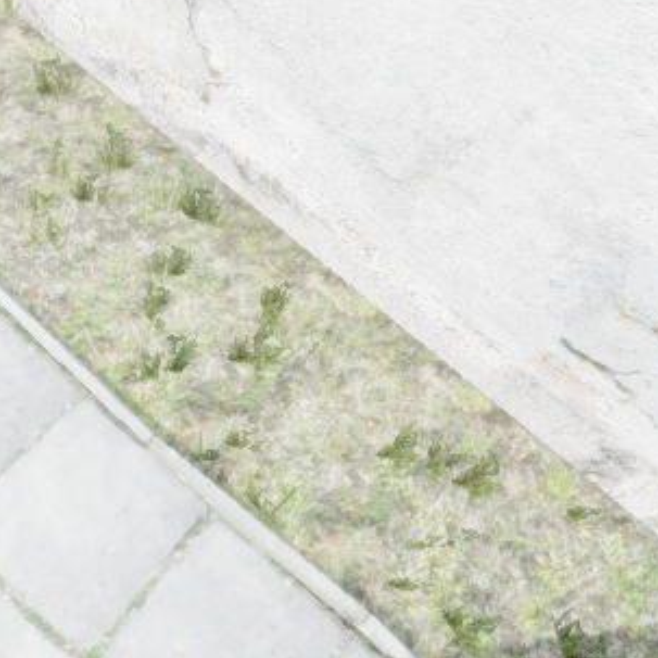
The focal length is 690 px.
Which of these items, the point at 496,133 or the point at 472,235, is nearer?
the point at 496,133

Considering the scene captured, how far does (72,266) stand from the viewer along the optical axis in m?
4.33

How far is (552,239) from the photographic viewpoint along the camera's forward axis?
371 centimetres

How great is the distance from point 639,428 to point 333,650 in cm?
216

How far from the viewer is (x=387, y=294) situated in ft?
15.7

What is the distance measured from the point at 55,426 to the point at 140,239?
1.39 meters

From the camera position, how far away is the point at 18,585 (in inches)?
137

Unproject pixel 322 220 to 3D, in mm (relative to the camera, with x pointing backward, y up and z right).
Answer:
(-4648, 747, -64)

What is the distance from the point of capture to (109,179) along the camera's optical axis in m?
4.69

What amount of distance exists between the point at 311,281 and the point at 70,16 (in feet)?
8.48

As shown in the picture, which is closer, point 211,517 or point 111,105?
point 211,517

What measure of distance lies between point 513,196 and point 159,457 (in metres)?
2.38

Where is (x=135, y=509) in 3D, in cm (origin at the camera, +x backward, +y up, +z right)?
(-380, -97, -107)

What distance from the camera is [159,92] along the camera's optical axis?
4715 millimetres

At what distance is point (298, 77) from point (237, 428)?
6.93 feet

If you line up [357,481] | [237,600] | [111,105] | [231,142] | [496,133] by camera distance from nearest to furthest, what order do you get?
[496,133] < [237,600] < [357,481] < [231,142] < [111,105]

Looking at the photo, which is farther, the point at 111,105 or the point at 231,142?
the point at 111,105

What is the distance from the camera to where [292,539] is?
12.8 ft

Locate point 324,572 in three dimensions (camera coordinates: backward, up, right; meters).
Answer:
(-4.04, -1.35, -0.05)

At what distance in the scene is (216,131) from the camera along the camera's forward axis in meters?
4.65

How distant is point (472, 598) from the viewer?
168 inches

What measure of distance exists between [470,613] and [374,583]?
591 mm

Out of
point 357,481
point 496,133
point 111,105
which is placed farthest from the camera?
point 111,105
